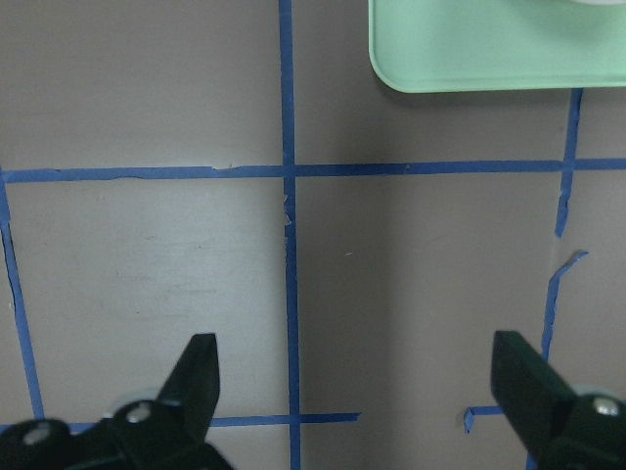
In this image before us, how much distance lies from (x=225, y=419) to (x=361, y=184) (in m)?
0.261

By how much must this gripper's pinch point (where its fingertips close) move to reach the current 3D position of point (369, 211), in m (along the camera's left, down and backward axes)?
(-0.030, -0.058, -0.239)

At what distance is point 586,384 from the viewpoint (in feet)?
1.476

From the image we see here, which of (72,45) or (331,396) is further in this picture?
(331,396)

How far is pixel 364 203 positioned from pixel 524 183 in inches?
5.54

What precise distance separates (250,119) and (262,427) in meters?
0.291

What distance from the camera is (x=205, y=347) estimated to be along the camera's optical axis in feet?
0.435

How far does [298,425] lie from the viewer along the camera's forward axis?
0.447 metres

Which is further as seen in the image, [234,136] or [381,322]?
[381,322]

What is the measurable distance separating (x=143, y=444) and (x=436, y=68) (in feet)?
1.162

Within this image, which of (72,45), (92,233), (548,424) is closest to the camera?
(548,424)

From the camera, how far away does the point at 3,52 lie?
0.354m

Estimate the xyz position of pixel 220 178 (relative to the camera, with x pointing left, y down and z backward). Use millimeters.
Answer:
(85, -46, -386)

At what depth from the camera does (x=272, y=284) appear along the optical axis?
16.17 inches

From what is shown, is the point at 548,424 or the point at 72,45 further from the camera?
the point at 72,45

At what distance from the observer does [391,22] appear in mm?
360

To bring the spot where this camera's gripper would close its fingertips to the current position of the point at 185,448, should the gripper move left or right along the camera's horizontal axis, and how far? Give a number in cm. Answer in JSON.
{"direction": "left", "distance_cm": 3.6}

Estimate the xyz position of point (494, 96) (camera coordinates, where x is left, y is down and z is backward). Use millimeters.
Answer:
(-144, -113, -379)

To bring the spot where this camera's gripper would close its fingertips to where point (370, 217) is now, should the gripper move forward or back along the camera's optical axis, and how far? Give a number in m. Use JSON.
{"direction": "forward", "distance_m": 0.240}

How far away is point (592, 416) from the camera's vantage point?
0.096 m

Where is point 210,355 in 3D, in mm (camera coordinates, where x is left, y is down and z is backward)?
(33, 36, -135)

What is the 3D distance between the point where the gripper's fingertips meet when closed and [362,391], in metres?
0.305

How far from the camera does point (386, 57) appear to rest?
0.366 metres

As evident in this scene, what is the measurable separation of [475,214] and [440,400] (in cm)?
18.7

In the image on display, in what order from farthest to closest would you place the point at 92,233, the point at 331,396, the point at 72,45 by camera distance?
the point at 331,396 > the point at 92,233 > the point at 72,45

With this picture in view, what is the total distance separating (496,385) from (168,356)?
35.0cm

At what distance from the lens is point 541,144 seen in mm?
390
